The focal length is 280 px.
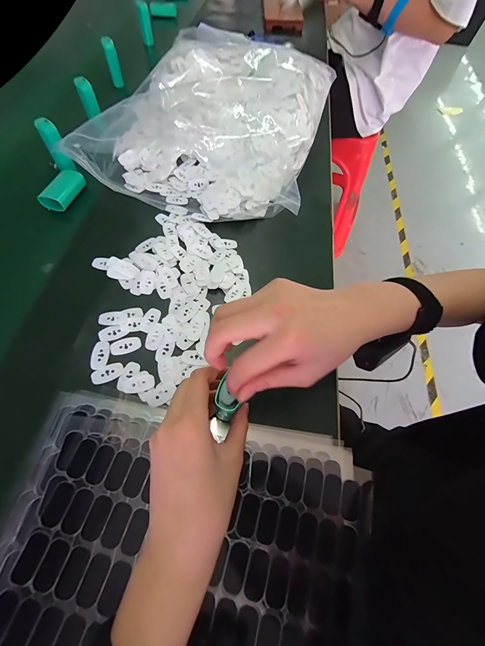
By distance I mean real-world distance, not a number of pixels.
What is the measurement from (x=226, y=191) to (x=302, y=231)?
0.12 m

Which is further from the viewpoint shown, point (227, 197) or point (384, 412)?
point (384, 412)

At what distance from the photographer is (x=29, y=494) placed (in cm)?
22.9

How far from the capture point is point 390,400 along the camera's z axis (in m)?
1.03

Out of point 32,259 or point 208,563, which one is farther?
point 32,259

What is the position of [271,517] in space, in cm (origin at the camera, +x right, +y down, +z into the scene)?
(2.4, 16.3, 23.4)

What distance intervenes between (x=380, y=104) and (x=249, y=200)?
75.9 cm

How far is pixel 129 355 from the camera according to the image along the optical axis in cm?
29.7

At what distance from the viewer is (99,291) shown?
1.064ft

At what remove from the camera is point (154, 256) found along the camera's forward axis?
351mm

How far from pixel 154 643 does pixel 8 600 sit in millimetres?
125

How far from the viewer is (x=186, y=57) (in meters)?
0.47

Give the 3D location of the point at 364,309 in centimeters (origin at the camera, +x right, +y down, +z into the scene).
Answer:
(9.7, -1.1, 22.3)

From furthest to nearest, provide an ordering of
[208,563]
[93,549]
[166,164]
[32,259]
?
[166,164]
[32,259]
[93,549]
[208,563]

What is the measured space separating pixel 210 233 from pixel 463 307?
1.019ft

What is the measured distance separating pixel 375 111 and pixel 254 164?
72.1cm

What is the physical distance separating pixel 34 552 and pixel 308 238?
17.24 inches

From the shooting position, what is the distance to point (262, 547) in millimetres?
224

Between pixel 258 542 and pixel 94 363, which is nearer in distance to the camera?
pixel 258 542

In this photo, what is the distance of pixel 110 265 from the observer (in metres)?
0.34

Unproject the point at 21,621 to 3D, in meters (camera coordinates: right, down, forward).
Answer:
(-0.152, 0.205, 0.192)

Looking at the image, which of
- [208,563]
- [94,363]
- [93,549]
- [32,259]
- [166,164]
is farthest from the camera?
[166,164]

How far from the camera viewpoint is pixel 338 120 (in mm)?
875
